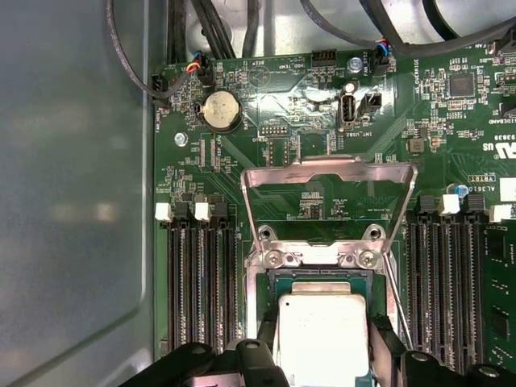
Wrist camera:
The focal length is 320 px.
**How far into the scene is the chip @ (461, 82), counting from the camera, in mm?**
158 millimetres

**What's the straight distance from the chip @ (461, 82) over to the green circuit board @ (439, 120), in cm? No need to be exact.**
2 centimetres

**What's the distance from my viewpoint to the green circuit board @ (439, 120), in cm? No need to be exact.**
16 centimetres

